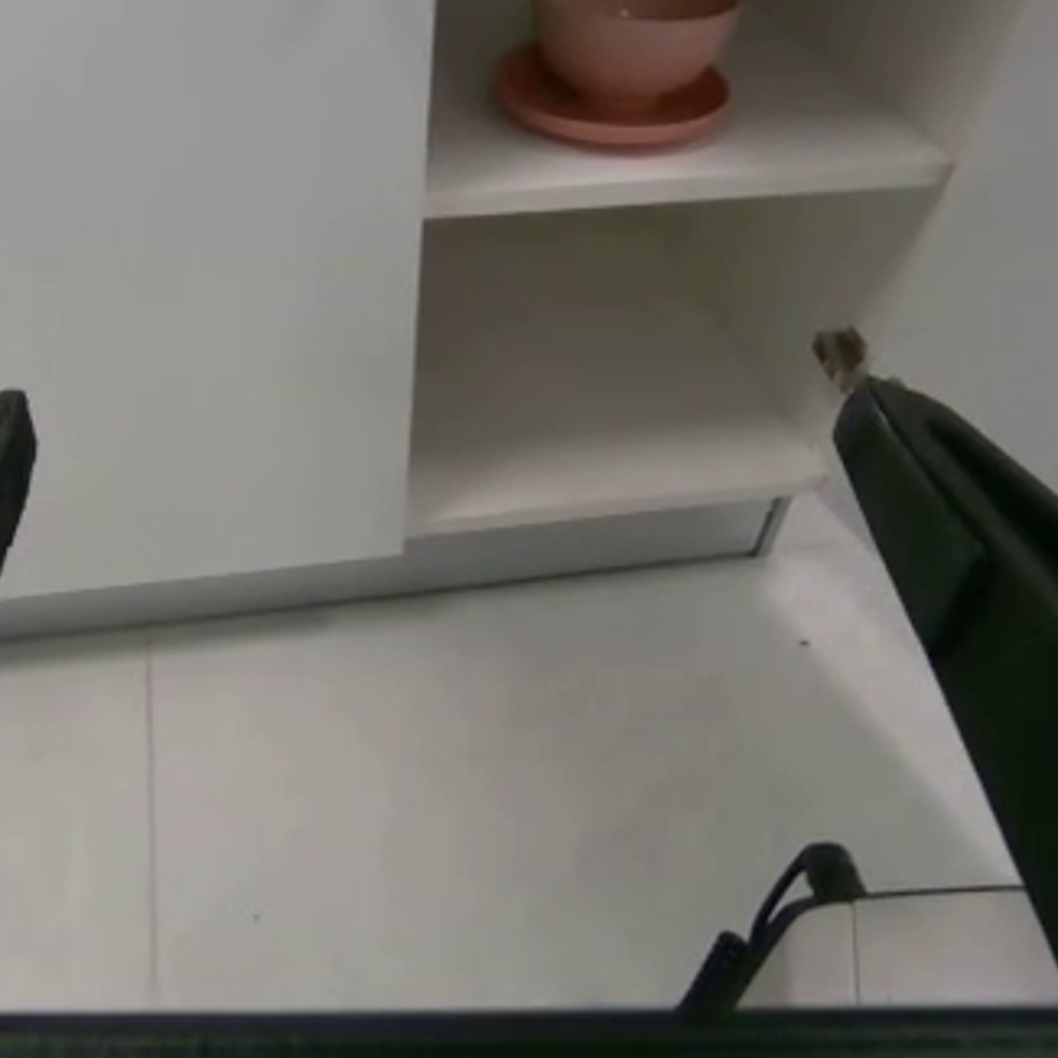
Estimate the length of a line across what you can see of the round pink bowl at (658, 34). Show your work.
Actual size ≈ 12.9 cm
Edges: (538, 34), (730, 34)
Apparent size = 730 - 538 = 192 px
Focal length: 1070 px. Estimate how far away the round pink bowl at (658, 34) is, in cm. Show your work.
Distance from the camera = focal length · actual size / apparent size = 1070 · 12.9 / 192 = 71.9 cm
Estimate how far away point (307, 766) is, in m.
0.832
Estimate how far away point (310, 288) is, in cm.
68.3
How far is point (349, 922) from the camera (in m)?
0.742
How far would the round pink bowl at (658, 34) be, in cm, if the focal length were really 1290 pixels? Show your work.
Distance from the camera = focal length · actual size / apparent size = 1290 · 12.9 / 192 = 86.7 cm
